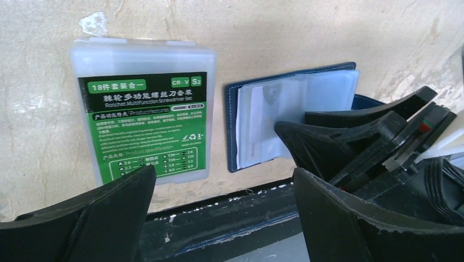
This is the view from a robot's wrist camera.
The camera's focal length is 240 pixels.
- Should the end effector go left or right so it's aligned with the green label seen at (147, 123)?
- Left for the green label seen at (147, 123).
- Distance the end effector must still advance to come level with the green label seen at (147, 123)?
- It's 1.1 inches.
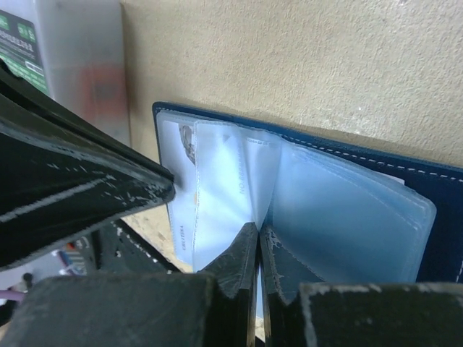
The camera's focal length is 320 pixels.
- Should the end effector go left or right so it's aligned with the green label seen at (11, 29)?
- Left for the green label seen at (11, 29).
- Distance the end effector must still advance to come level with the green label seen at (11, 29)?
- It's 3.6 inches.
